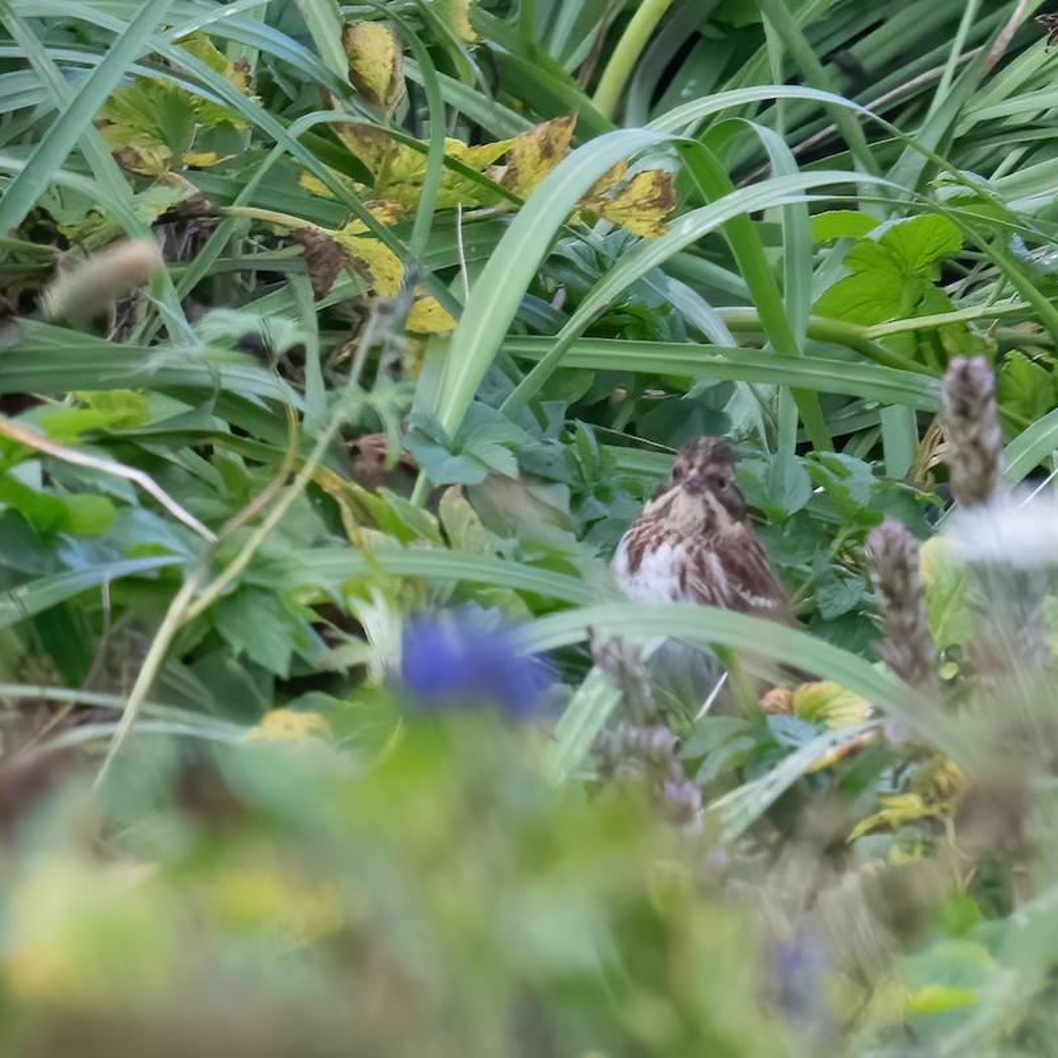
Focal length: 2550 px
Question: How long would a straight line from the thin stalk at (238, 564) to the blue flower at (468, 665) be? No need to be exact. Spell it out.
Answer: fourteen inches

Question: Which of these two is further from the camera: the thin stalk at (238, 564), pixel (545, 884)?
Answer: the thin stalk at (238, 564)

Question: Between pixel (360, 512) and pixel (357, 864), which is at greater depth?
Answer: pixel (360, 512)

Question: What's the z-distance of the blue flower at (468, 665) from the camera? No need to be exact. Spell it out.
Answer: thirty-one inches

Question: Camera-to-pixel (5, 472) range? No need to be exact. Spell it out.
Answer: forty-eight inches

